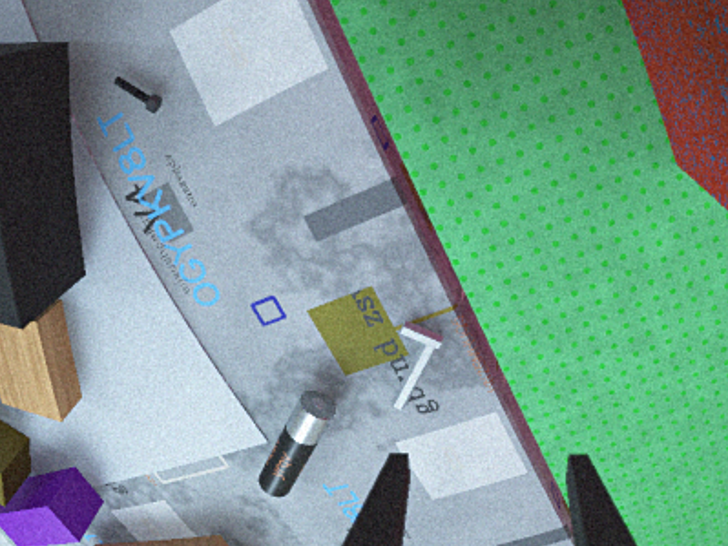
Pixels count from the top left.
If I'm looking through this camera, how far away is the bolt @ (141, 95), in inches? Around 9 in.
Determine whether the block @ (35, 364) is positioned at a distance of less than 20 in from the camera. Yes.
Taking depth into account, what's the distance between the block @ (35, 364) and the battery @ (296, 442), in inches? Around 6 in.
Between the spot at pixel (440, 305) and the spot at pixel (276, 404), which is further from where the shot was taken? The spot at pixel (276, 404).
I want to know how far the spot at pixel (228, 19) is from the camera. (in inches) Around 9 in.
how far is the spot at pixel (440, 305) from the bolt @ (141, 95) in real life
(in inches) Around 6 in.
